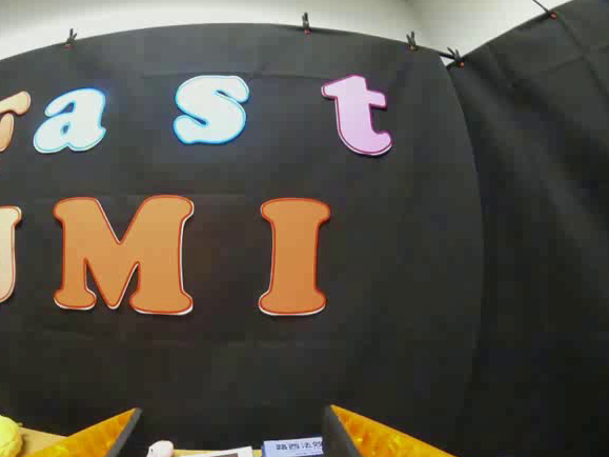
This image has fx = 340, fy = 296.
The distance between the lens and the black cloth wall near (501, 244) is 88.6 cm.
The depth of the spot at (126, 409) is 66.0 cm.
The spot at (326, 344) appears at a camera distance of 79.2 cm.
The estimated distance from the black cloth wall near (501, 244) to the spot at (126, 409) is 113.3 cm.
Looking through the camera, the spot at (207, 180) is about 79.9 cm away.
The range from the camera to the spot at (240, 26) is 91.2 cm.
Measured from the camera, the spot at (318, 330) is 79.4 cm away.
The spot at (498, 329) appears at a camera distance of 81.8 cm.
